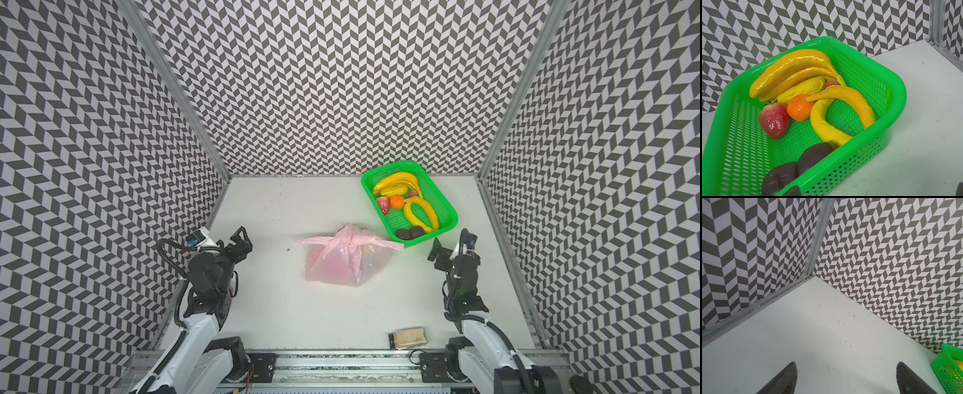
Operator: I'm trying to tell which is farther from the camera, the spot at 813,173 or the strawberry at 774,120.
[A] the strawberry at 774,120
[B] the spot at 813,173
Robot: A
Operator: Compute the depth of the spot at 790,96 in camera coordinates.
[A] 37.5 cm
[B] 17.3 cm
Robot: A
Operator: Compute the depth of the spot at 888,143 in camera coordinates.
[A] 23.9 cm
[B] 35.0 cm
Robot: A
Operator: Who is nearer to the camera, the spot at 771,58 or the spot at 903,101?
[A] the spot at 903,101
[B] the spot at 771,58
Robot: A
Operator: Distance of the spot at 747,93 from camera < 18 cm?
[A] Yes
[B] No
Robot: B
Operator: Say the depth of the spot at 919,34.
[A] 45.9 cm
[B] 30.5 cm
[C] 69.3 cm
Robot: A
